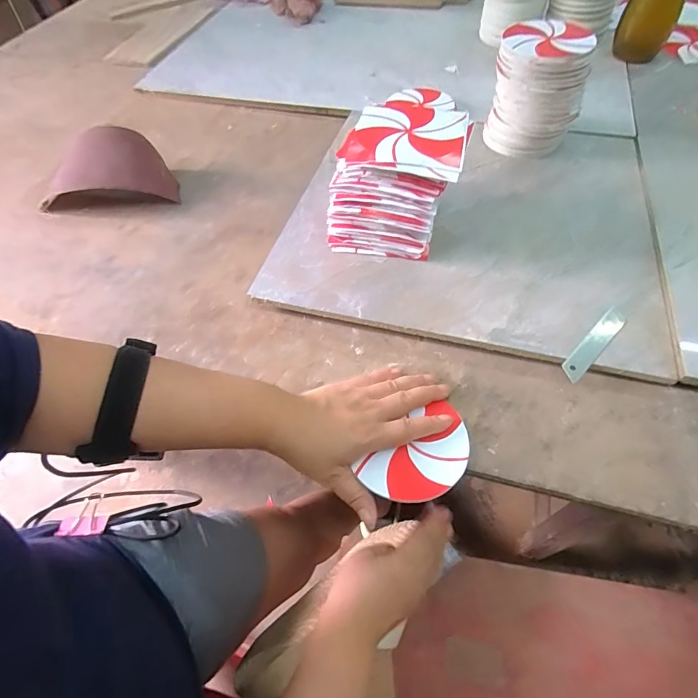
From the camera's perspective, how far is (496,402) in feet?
1.226

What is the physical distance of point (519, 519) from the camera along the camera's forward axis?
904 mm

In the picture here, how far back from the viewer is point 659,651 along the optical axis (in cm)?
44.4

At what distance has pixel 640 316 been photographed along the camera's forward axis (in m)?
0.393

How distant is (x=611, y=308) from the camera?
40.1 centimetres

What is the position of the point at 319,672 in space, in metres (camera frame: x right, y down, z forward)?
(-0.020, 0.216, 0.286)

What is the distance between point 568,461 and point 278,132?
23.72 inches

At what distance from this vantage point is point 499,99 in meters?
0.524

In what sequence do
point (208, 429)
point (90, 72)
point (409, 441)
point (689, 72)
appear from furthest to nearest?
point (90, 72)
point (689, 72)
point (409, 441)
point (208, 429)

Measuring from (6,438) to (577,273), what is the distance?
1.594 feet

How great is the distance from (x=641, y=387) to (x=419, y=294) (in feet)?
0.699

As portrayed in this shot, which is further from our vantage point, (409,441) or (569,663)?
(569,663)

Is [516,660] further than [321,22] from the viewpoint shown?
No

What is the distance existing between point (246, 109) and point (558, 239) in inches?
20.93

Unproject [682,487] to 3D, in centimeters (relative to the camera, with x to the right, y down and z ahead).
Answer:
(25.0, 10.4, 32.1)

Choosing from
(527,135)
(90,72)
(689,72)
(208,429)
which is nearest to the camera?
(208,429)

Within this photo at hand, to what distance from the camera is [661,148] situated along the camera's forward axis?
22.10 inches

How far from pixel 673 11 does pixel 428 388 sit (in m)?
0.722

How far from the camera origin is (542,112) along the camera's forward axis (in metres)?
0.503

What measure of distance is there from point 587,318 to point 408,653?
39.7 cm

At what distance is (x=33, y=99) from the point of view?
760 mm

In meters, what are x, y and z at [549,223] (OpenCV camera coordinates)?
(0.225, -0.140, 0.479)
